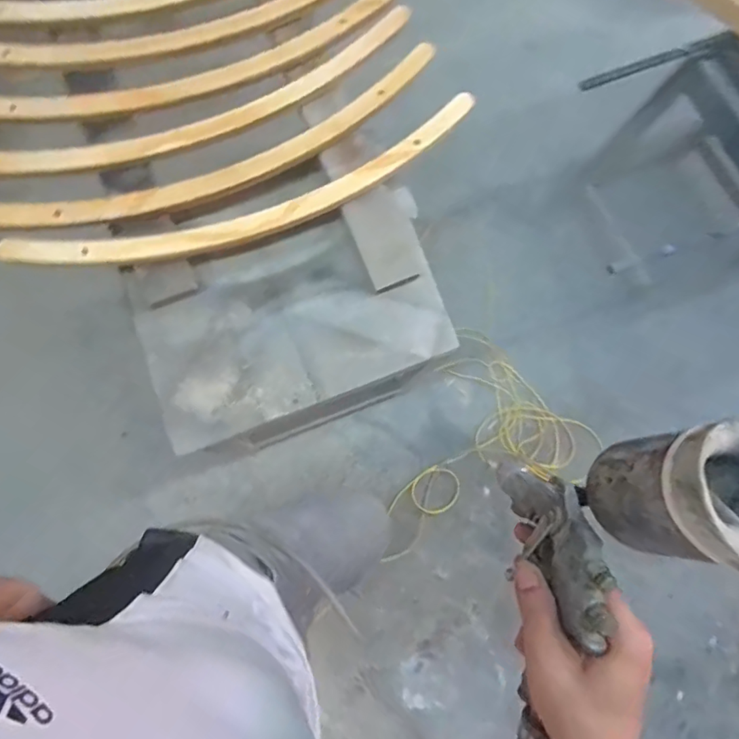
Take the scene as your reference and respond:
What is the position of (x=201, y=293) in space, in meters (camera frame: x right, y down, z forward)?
(-0.312, -0.142, 0.894)

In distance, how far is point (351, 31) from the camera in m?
0.92

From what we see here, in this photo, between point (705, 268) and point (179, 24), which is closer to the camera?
point (179, 24)

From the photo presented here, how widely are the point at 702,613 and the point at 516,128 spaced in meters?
1.56

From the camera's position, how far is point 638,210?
1.58m

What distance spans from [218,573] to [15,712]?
302 millimetres

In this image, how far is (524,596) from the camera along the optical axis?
352mm

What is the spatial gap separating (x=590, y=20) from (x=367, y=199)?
5.544 ft

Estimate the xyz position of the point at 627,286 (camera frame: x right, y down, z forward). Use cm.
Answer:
(79.6, -26.6, 160.3)

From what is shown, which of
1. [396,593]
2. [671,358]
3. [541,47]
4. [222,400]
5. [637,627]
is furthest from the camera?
[541,47]

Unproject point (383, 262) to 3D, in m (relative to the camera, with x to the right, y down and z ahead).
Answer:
(0.024, -0.203, 0.932)

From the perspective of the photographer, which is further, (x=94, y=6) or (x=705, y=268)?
(x=705, y=268)

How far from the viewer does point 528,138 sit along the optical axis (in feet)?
5.64

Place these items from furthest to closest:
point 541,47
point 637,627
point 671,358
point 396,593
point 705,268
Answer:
point 541,47 > point 671,358 > point 705,268 > point 396,593 > point 637,627

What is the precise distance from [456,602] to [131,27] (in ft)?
5.08

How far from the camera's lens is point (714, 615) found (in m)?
1.46

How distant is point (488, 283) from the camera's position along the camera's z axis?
1806 millimetres

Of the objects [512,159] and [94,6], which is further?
[512,159]

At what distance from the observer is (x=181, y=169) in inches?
36.89

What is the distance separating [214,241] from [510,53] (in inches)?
67.86

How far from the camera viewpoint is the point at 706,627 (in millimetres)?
1446

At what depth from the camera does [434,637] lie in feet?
4.54

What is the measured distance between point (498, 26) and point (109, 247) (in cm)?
192.3
